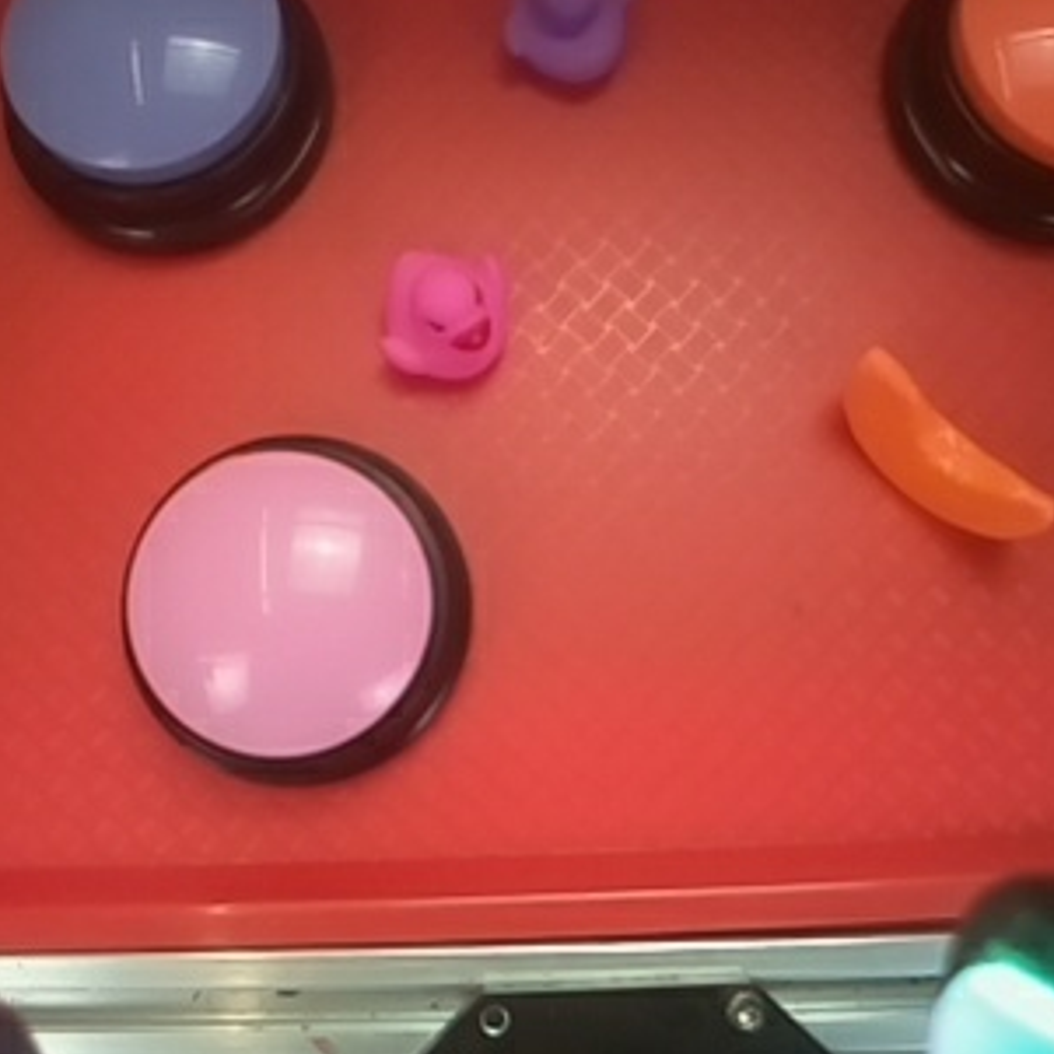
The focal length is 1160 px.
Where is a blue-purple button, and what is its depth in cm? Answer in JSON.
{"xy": [152, 57], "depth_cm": 27.8}
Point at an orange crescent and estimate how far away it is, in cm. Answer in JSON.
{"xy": [950, 453], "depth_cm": 28.8}
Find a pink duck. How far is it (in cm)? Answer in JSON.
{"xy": [446, 316], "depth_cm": 28.6}
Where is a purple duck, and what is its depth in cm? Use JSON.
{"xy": [565, 19], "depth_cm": 30.0}
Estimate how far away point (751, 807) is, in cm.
30.2
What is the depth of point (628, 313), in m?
0.310
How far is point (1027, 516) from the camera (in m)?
0.283
